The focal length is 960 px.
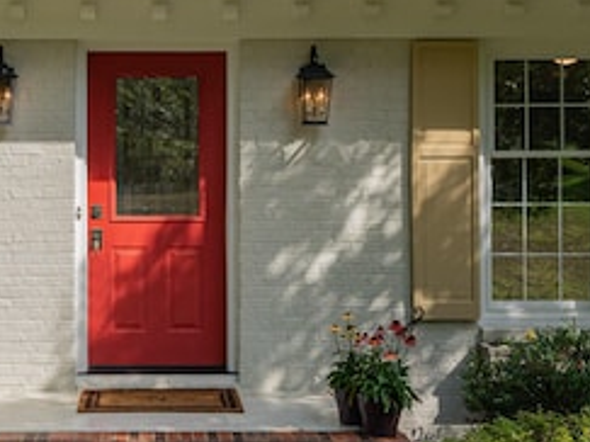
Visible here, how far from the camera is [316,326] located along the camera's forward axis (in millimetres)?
6413

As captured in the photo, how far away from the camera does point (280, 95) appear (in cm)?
635

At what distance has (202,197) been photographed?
656cm

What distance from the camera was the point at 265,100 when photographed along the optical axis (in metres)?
6.34

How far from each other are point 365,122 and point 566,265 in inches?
66.4

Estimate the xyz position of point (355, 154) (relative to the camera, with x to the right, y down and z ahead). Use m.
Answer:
(0.38, -0.44, 6.43)

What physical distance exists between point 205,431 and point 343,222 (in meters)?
1.74

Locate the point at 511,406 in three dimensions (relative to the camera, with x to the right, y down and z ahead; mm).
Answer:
(1230, 1073, 5889)

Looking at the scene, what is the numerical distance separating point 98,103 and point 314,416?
2521 mm

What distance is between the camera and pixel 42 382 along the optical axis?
619 cm

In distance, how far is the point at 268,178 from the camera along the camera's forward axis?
6.36 meters

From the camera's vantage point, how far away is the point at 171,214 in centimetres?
656

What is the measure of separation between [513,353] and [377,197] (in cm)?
128

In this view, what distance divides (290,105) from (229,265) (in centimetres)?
115

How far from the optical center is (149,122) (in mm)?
6513

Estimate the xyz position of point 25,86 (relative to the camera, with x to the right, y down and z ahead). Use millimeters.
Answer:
(-1768, -886, 6114)

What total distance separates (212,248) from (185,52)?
53.5 inches

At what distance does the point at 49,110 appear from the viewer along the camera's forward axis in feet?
20.2
